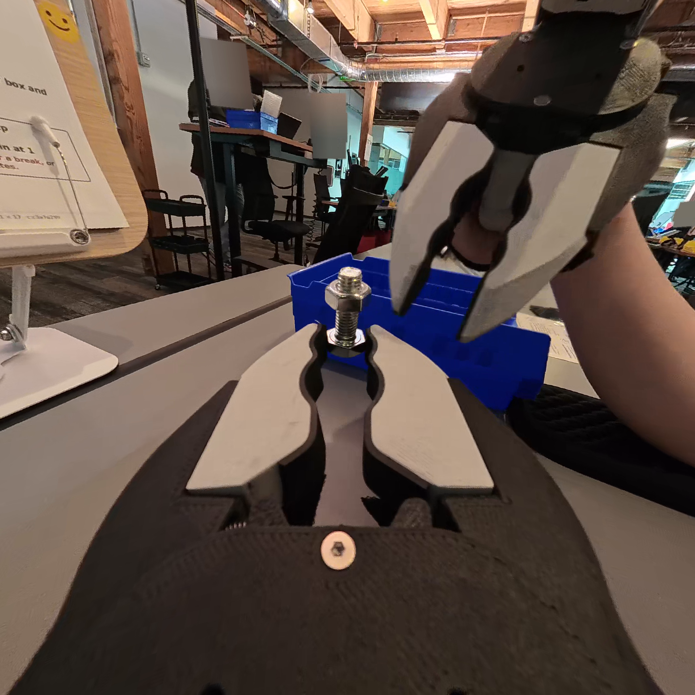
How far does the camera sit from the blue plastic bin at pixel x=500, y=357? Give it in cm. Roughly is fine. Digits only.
29
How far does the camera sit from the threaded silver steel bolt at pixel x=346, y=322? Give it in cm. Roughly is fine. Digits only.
12
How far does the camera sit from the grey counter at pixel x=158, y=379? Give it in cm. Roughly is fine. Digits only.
31
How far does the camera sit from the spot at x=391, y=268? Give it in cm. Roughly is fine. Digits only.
13
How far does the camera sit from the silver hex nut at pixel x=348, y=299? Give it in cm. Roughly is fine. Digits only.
11
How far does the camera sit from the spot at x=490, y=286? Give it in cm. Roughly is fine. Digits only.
11
